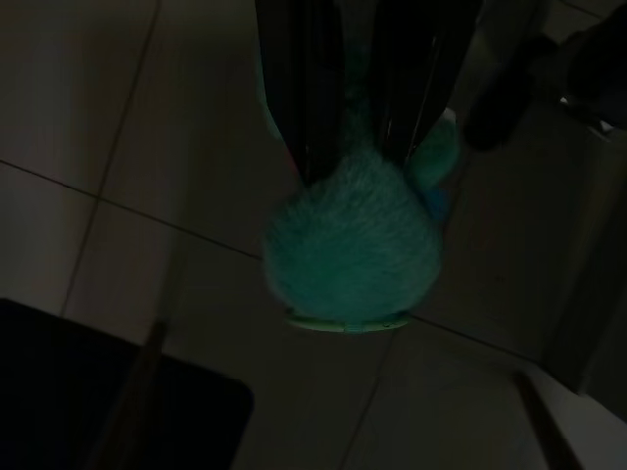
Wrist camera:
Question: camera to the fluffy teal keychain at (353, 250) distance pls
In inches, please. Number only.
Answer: 3.6

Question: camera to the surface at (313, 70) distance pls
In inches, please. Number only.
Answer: 2.9

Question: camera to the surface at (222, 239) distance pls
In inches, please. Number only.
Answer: 29.5

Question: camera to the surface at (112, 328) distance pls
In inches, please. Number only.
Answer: 30.5

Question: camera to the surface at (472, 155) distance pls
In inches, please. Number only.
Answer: 27.5

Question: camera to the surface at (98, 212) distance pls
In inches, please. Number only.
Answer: 28.8

